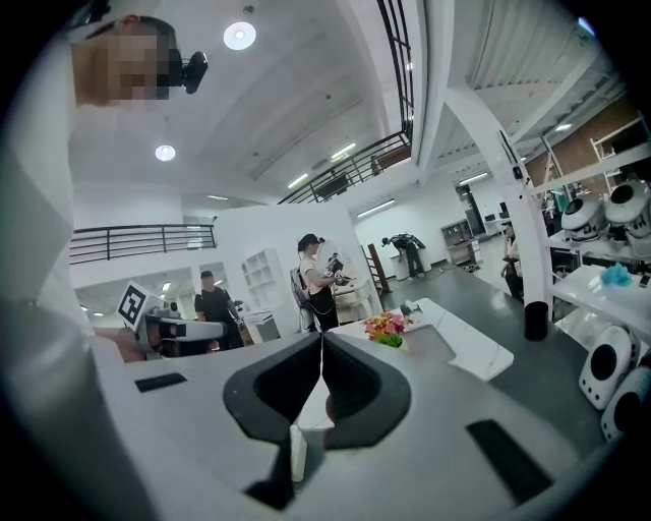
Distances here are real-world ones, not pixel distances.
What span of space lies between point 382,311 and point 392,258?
91.66 inches

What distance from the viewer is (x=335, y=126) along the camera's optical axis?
182.76 inches

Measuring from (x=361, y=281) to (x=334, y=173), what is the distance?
352.9cm

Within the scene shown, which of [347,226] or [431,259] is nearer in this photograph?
[347,226]

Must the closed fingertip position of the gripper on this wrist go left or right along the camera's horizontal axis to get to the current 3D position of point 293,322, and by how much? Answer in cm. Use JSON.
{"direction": "left", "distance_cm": 62.0}

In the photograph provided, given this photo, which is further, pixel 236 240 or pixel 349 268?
pixel 236 240

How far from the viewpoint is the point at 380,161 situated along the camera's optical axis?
3482 mm

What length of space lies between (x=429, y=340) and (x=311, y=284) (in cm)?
129.6

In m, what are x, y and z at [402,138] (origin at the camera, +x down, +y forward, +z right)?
(-3.059, 3.134, 1.994)

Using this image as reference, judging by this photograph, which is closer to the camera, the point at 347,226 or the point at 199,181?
the point at 347,226

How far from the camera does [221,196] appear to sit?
4633mm

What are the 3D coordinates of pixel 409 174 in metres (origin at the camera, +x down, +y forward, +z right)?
(-1.983, 3.144, 2.018)

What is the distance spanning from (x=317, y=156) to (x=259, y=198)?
3132 mm

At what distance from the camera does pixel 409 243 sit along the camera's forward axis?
3839 millimetres

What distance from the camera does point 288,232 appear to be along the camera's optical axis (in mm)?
2895

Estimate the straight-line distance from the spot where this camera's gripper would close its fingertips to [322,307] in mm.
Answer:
1639

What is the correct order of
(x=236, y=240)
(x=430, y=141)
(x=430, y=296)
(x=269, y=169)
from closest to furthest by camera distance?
(x=430, y=141) → (x=430, y=296) → (x=236, y=240) → (x=269, y=169)

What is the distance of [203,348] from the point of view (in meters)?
0.19

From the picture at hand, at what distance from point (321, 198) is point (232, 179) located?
12.271 feet

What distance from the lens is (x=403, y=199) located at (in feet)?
13.78

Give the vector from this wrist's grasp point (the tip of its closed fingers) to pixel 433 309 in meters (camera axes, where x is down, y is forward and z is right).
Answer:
(0.236, 0.611, 0.605)

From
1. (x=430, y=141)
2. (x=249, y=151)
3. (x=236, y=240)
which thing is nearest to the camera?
(x=430, y=141)

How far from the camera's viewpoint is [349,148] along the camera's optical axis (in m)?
5.79

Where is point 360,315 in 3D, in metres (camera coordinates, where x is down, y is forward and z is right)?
(0.961, 2.392, 0.584)

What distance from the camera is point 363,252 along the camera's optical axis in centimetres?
251.6

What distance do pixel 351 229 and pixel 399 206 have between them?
2814mm

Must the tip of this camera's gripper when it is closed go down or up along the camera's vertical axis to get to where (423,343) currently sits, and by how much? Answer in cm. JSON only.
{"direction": "down", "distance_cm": 29.2}
